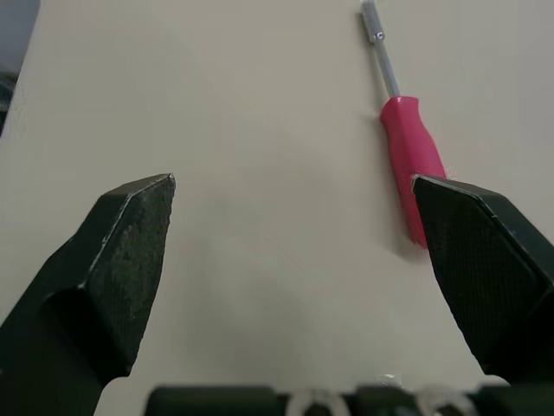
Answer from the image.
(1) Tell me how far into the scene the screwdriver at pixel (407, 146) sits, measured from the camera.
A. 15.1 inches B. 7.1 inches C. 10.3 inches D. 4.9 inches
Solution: B
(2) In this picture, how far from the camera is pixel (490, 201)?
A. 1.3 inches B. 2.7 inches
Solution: B
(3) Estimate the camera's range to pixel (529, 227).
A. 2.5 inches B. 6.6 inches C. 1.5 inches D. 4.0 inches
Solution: A
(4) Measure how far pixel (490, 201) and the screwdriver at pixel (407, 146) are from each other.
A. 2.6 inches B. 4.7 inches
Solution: B
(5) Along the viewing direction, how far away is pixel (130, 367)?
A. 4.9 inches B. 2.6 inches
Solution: B
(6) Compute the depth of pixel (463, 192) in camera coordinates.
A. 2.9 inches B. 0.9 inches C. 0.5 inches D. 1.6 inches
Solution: A
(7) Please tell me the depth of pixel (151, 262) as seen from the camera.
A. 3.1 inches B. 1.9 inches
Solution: A
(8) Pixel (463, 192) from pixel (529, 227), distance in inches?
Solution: 0.6 inches.
